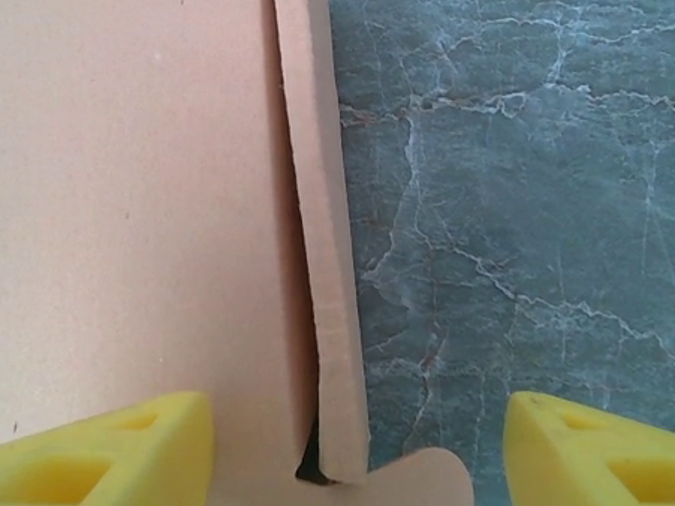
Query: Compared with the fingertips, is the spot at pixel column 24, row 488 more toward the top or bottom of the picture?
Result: bottom
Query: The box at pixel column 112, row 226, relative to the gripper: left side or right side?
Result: left
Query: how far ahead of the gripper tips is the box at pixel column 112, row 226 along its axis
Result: about 22 millimetres
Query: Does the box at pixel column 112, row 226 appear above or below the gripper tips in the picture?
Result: above
